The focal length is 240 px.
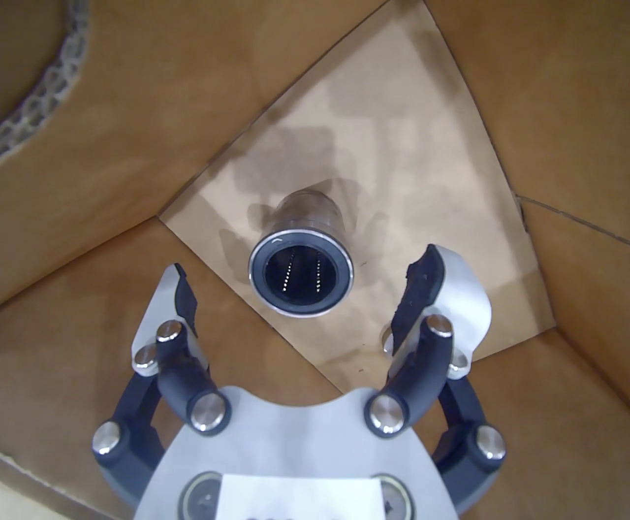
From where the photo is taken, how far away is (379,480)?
4.4 cm

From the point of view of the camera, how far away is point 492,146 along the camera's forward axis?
0.14 meters

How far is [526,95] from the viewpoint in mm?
95

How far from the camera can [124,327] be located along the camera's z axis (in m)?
0.12

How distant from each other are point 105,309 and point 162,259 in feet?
0.17

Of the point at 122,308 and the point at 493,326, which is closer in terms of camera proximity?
the point at 122,308

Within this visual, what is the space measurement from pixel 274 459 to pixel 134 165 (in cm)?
10.6

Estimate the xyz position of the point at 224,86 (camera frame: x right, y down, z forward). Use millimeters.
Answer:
(-29, -61, 85)

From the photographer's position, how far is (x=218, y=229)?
0.18m

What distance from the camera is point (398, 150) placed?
143mm

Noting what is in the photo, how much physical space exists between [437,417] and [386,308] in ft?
0.39

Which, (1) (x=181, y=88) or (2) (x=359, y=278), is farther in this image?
(2) (x=359, y=278)

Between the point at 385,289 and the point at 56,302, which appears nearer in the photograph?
the point at 56,302

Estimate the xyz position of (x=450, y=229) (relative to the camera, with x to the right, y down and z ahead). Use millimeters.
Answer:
(105, -14, 163)

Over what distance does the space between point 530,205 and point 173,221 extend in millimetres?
252

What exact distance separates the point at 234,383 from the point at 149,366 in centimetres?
9.6

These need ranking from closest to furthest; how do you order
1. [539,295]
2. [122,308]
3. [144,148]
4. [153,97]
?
[153,97]
[144,148]
[122,308]
[539,295]

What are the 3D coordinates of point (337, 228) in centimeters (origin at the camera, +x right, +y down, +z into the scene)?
(1.6, -1.1, 11.8)

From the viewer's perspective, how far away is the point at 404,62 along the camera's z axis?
0.12m

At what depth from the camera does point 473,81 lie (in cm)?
12.0

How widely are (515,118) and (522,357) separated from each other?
20.3 centimetres

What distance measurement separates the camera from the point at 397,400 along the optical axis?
5.5 cm

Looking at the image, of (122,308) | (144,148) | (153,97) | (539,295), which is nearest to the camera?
(153,97)
